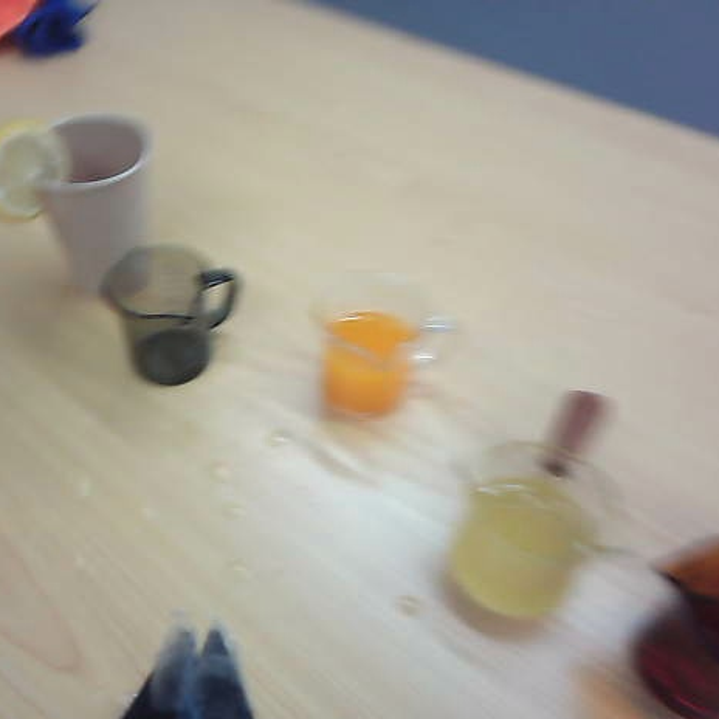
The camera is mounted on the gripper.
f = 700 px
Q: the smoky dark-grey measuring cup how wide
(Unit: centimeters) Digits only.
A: 6.6
